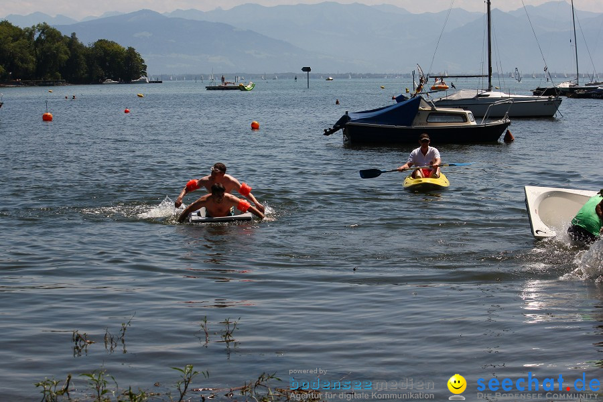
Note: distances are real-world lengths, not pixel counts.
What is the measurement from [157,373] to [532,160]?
21190 millimetres

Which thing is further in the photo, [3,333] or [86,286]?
[86,286]

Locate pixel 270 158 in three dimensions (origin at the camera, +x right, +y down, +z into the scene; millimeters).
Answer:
(-1121, -1531, 25797)

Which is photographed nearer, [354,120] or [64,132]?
[354,120]

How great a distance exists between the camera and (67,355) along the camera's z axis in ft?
22.2

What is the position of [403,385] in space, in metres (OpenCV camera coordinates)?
(0.85, 1.54, 6.00)

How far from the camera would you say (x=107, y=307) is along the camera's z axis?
8438 millimetres

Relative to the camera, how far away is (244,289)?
9344 millimetres

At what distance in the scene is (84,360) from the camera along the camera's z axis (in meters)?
6.64

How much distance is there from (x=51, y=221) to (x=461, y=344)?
9865 millimetres

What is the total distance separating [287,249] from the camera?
11859mm

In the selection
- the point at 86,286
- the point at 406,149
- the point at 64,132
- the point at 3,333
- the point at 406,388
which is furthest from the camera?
the point at 64,132

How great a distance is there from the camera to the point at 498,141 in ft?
99.4

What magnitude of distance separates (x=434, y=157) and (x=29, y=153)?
1668 cm

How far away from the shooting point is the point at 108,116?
53000 millimetres

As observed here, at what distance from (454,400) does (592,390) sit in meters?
1.11

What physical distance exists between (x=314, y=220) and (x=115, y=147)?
17.1 metres

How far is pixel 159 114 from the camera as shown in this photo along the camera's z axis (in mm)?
55062

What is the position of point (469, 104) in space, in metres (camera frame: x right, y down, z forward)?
(9.57, -5.48, 40.88)

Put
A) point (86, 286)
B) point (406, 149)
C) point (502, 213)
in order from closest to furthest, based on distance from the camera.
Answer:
point (86, 286) < point (502, 213) < point (406, 149)

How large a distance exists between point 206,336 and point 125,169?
15.9 m

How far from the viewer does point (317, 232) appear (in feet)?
43.6

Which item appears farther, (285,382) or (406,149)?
(406,149)
